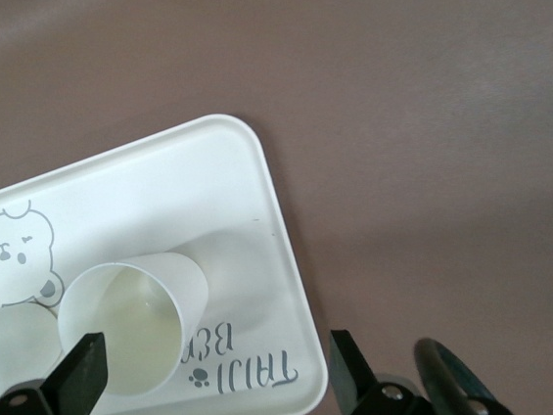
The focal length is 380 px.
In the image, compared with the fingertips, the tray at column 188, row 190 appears higher.
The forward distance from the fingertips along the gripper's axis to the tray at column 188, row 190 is 126 millimetres.
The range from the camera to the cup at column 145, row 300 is 290 millimetres.
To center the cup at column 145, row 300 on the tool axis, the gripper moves 62 millimetres to the left and 33 millimetres down.
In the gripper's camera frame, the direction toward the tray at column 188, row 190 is up.
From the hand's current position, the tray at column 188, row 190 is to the left.
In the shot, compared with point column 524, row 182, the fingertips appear lower.
